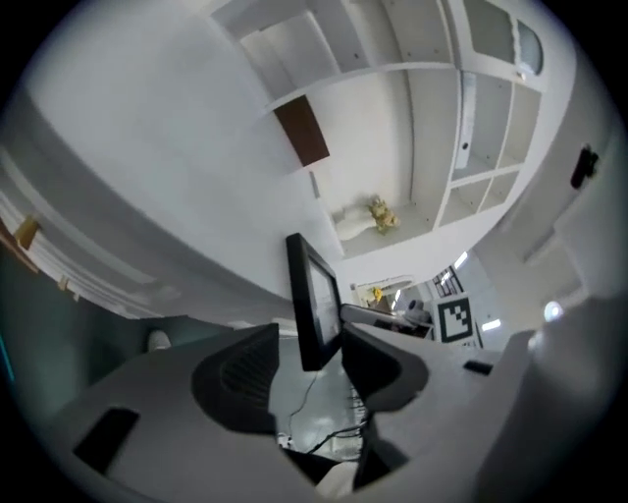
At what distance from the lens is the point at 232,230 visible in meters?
0.074

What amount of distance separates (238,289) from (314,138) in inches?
18.65

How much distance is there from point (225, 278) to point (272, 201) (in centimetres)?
9.4

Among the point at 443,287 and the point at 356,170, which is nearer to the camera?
the point at 356,170

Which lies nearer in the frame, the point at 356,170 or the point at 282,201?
the point at 282,201

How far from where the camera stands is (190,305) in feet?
0.355

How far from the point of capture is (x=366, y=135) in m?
0.491

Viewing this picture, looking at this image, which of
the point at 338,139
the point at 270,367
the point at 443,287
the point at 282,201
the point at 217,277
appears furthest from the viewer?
the point at 443,287

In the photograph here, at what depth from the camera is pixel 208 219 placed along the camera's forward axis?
60mm

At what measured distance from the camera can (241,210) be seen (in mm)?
88

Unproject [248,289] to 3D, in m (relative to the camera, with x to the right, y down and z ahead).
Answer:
(-0.039, 0.023, 0.083)

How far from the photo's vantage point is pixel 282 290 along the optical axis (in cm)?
10.1

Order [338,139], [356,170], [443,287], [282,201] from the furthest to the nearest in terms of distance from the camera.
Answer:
1. [443,287]
2. [356,170]
3. [338,139]
4. [282,201]

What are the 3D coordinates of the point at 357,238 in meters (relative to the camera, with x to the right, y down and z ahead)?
(0.244, -0.073, 0.800)

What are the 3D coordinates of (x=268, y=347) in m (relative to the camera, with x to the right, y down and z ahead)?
(-0.033, 0.069, 0.094)

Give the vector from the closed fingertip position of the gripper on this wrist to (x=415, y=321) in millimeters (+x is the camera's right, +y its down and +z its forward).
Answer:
(128, 41, 54)

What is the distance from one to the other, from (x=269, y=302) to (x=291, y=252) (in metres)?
0.045

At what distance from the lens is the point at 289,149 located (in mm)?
337

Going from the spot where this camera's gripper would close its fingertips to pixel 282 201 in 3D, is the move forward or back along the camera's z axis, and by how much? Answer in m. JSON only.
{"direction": "forward", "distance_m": 0.057}

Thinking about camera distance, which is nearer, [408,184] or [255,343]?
[255,343]

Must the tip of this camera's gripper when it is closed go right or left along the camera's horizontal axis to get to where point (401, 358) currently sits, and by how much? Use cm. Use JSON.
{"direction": "right", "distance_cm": 3.5}

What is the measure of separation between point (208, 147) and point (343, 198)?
74.5 centimetres

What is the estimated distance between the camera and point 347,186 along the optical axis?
27.02 inches

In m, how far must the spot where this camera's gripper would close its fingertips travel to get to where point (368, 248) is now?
0.706

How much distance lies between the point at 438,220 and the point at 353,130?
0.564 m

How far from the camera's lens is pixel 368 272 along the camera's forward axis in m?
1.484

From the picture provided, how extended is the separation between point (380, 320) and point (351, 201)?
2.309 ft
